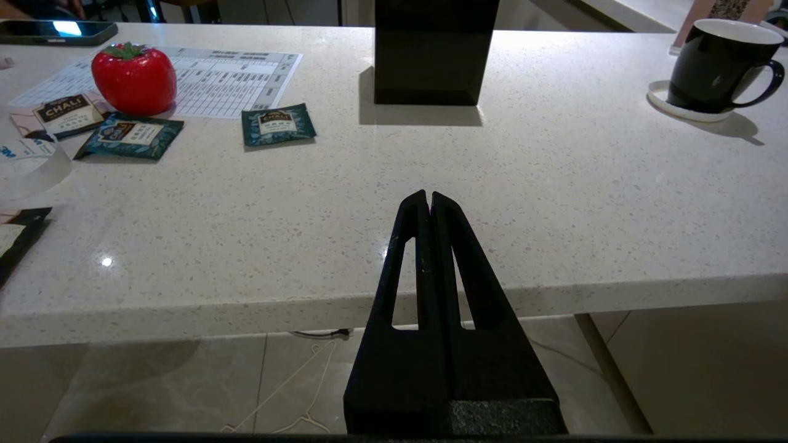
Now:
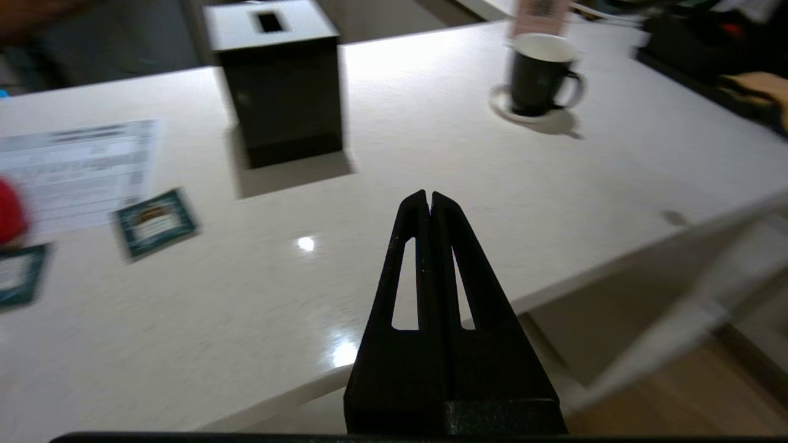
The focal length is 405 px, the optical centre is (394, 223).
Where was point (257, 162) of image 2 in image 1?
[384, 100]
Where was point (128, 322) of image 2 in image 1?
[231, 195]
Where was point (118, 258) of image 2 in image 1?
[238, 144]
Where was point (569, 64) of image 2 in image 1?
[772, 52]
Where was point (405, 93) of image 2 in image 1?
[547, 74]
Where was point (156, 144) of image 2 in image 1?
[293, 72]
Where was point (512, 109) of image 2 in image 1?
[672, 104]
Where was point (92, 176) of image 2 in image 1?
[234, 84]
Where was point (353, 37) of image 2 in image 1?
hidden
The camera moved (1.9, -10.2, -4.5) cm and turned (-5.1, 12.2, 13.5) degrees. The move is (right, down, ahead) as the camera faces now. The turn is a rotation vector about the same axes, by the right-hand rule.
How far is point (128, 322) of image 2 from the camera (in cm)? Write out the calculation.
Same point in image 1: (231, 195)
Lens distortion: small
Corrected for the turn = (231, 195) rotated by (5.1, -12.2, -13.5) degrees = (112, 208)
Disparity in y = 208 - 322 = -114 px
Pixels from centre = 208 - 223 = -15 px
Depth = (focal length * move down - pixels from centre * move ahead) / disparity = (405 * (-10.2) - (-15) * (-4.5)) / (-114) = (-4131 - 67.5) / (-114) = -4198.5 / (-114) = 36.8 cm
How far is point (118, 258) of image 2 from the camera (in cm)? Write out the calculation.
Same point in image 1: (238, 144)
Lens distortion: small
Corrected for the turn = (238, 144) rotated by (5.1, -12.2, -13.5) degrees = (103, 150)
Disparity in y = 150 - 258 = -108 px
Pixels from centre = 150 - 223 = -73 px
Depth = (focal length * move down - pixels from centre * move ahead) / disparity = (405 * (-10.2) - (-73) * (-4.5)) / (-108) = (-4131 - 328.5) / (-108) = -4459.5 / (-108) = 41.3 cm
